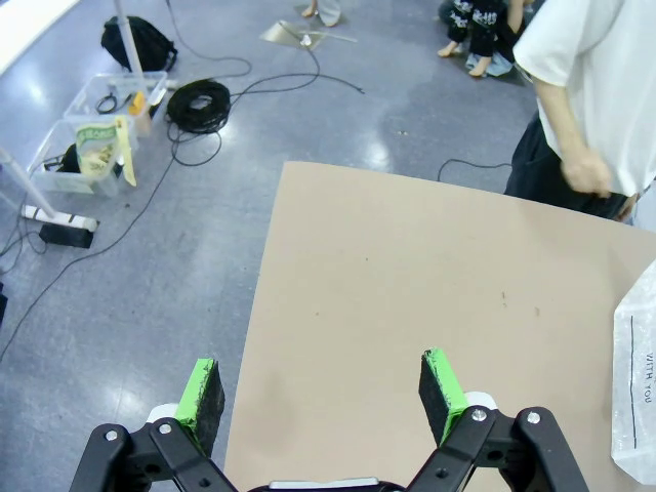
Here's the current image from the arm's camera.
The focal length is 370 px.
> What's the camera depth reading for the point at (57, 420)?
1.03 m
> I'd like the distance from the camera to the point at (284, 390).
0.39 m
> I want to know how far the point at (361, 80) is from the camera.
1.96 m
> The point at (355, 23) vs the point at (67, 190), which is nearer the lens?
the point at (67, 190)
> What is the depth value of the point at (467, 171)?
1.71 m
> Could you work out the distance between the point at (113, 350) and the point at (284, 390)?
1.13 m
